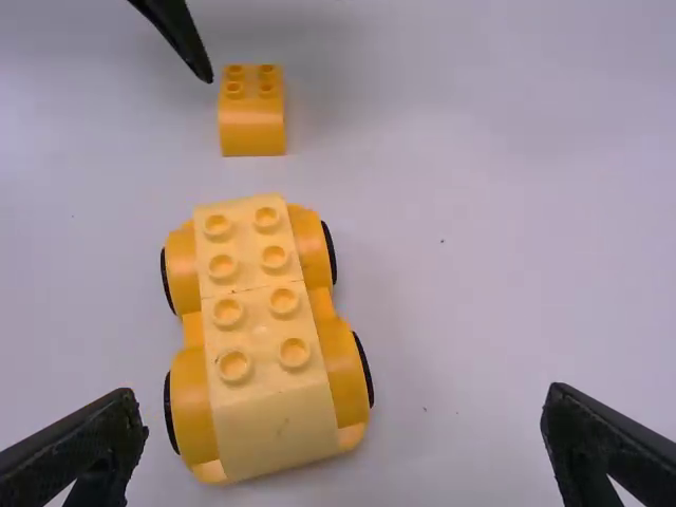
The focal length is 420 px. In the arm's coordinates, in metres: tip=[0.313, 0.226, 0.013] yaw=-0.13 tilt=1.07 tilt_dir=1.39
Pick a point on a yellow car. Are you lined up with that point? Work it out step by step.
Yellow car: pixel (265, 338)
Going straight down, the gripper lands at: (336, 433)
Offset right in the picture ≈ -0.020 m
Offset up in the picture ≈ 0.022 m
Picture right, in the arm's axes = (cos(yaw), sin(yaw)) = (cos(-0.13), sin(-0.13)) = (0.992, -0.130)
Picture up, in the arm's axes = (-sin(yaw), cos(yaw)) = (0.130, 0.992)
Move = offset right × picture right + offset up × picture up = -0.020 × (0.992, -0.130) + 0.022 × (0.130, 0.992) = (-0.017, 0.024) m
Target = tip + move = (0.313, 0.226) + (-0.017, 0.024) = (0.296, 0.250) m
Length of the move = √((-0.017)² + 0.024²) = 0.029 m
Lined up (within 0.02 m)? 0.029 ≥ 0.02, so no
